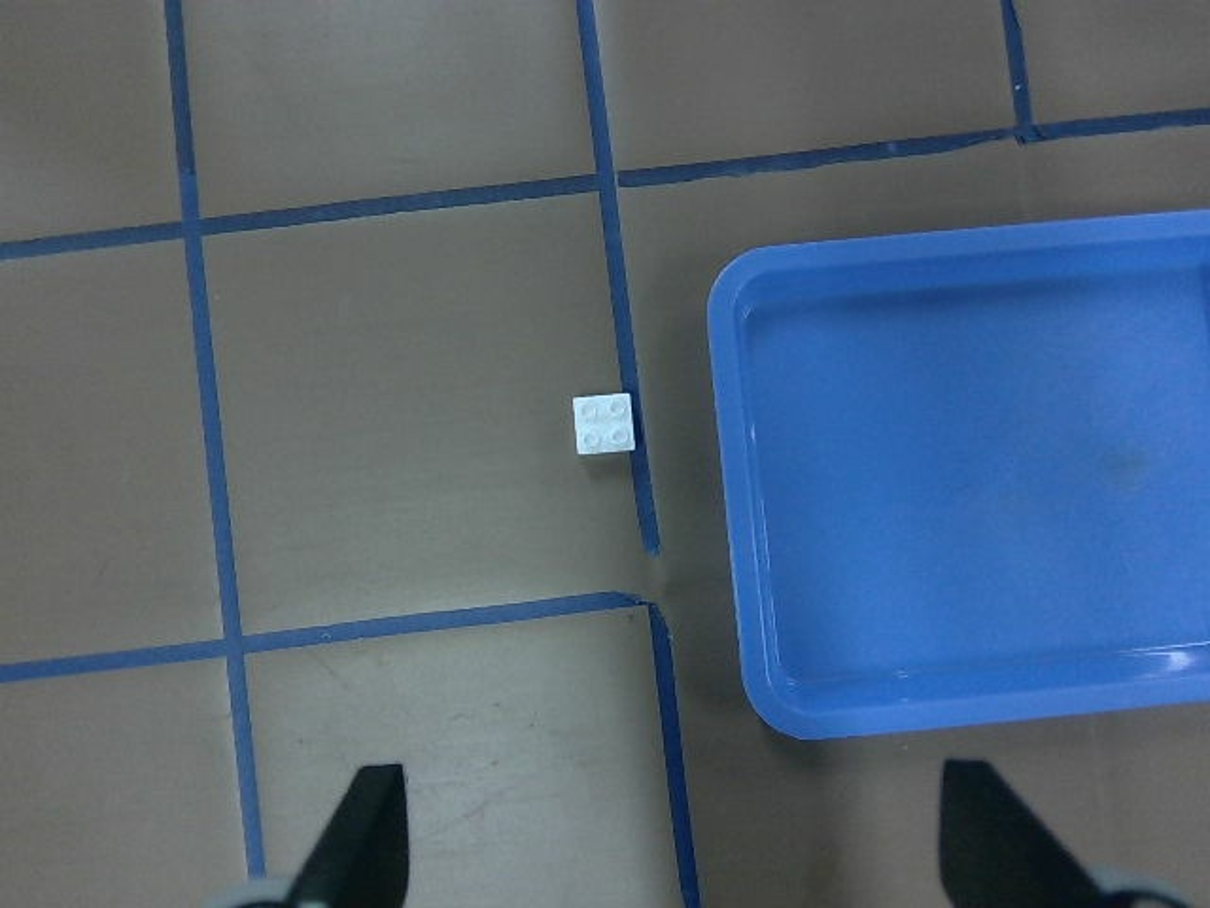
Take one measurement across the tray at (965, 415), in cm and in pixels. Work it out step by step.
True size ≈ 26.7 cm
Edge pixels: (955, 230), (997, 719)
Apparent size = √((997 − 955)² + (719 − 230)²) = 491 px
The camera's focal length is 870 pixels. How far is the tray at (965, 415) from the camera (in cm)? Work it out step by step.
Depth = focal length × true size ÷ apparent size = 870 × 26.7 ÷ 491 = 47.3 cm
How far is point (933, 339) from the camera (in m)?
0.51
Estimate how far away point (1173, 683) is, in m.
0.47
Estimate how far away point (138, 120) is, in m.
0.51
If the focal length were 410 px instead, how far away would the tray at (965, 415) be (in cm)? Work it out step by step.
Depth = focal length × true size ÷ apparent size = 410 × 26.7 ÷ 491 = 22.3 cm
